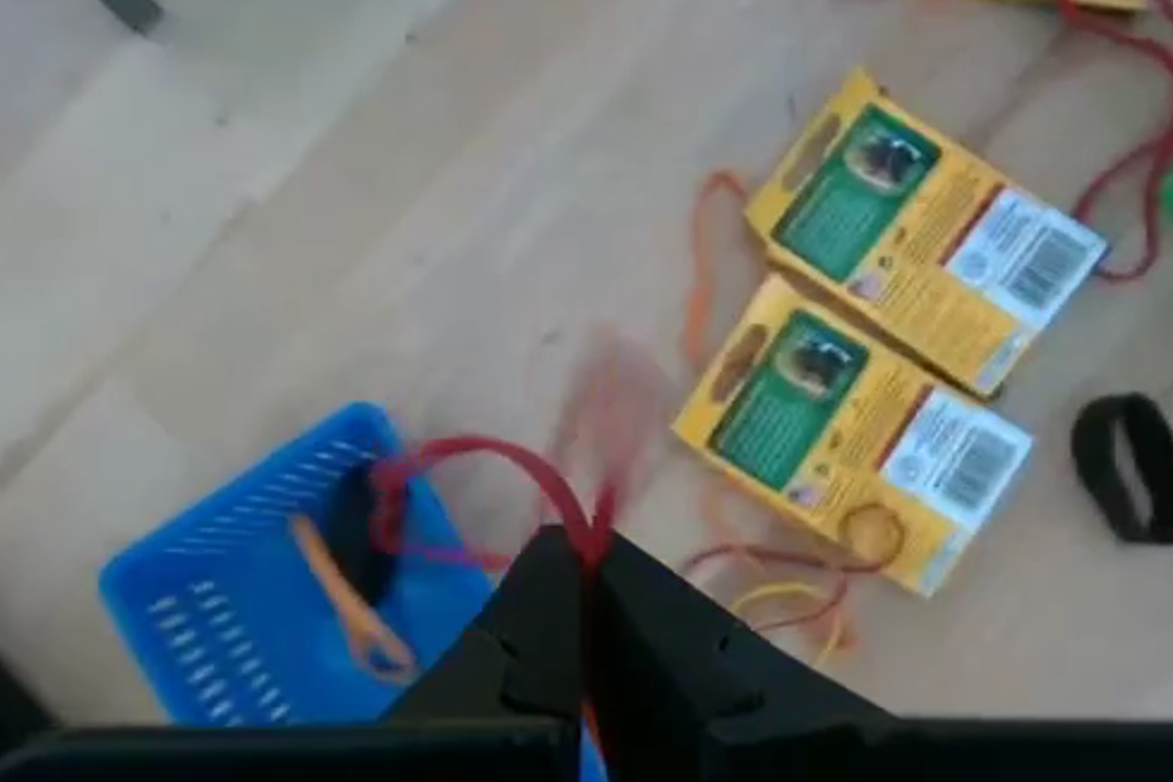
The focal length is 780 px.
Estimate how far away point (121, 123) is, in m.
0.329
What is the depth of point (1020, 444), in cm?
27.9
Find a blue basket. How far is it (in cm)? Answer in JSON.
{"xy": [209, 591], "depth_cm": 28.9}
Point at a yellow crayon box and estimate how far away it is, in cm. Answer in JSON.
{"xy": [840, 432], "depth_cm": 28.5}
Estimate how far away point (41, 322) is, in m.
0.330
